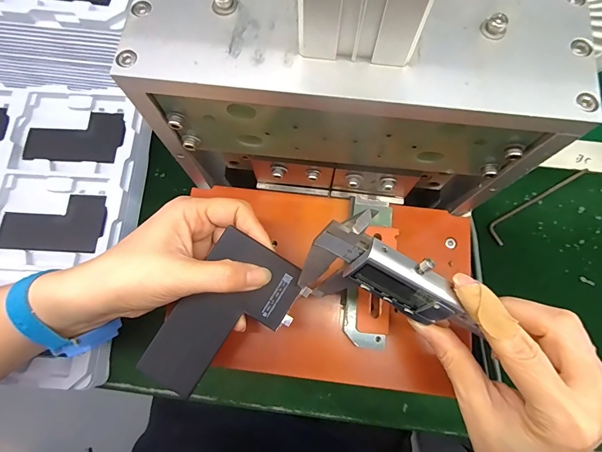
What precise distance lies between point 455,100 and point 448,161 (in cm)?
5.8

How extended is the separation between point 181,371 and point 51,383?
19.0 cm

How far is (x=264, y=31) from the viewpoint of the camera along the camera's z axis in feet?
0.55

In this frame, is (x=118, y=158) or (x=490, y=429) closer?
(x=490, y=429)

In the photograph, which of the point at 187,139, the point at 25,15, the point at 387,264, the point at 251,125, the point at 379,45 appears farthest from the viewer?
the point at 25,15

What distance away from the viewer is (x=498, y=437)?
18.3 centimetres

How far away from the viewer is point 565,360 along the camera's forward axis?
0.551 ft

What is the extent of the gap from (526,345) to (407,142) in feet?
0.39

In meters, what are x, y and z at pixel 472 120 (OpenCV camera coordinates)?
(0.082, -0.050, 0.166)

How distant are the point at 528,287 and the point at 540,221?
79mm

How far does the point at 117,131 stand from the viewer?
15.15 inches

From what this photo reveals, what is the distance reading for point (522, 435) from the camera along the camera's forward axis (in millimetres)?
174

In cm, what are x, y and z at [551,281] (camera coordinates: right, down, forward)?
(27.4, 6.1, 38.1)

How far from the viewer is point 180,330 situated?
0.22 meters

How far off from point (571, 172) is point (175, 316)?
0.46 metres

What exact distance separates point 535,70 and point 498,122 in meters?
0.03

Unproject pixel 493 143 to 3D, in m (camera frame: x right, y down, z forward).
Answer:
(0.107, -0.046, 0.194)

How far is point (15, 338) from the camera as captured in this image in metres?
0.27

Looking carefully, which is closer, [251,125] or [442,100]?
[442,100]

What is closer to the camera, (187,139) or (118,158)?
(187,139)

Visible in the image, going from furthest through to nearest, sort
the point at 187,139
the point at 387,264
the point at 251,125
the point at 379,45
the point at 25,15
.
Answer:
the point at 25,15 > the point at 187,139 > the point at 251,125 > the point at 387,264 > the point at 379,45

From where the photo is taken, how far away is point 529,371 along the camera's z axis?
0.16 metres

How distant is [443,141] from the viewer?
0.20 meters
